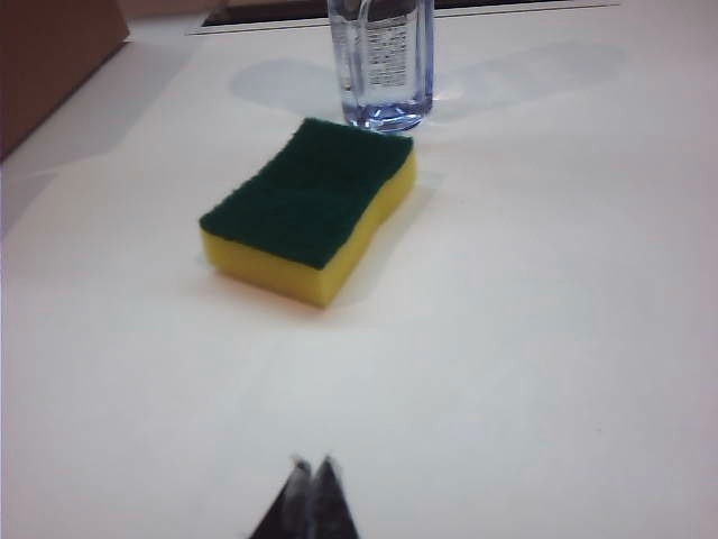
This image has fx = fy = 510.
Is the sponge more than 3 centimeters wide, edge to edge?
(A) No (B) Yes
B
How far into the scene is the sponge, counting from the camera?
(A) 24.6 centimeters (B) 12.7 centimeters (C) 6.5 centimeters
A
